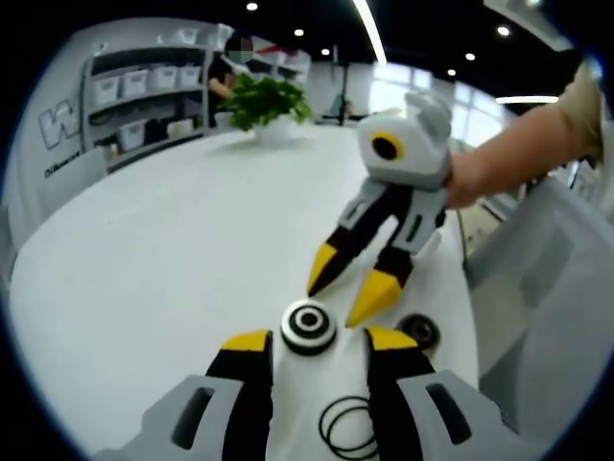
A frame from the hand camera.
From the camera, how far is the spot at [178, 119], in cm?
Around 186.1 cm.
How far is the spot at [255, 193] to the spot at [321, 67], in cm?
Looks like 514.6 cm.
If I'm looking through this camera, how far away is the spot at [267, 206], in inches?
12.6 in from the camera.
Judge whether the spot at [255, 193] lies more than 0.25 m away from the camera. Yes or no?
yes
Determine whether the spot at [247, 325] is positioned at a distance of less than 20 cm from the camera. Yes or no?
yes
